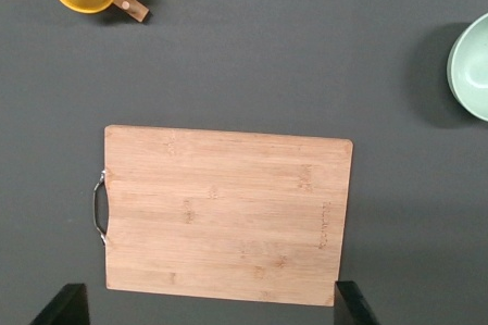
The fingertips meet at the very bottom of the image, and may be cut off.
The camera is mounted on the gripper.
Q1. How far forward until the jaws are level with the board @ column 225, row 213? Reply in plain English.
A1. Roughly 16.2 in ahead of the tips.

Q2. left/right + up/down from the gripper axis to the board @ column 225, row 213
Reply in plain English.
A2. Shift 0.4 in to the left and 2.4 in down.

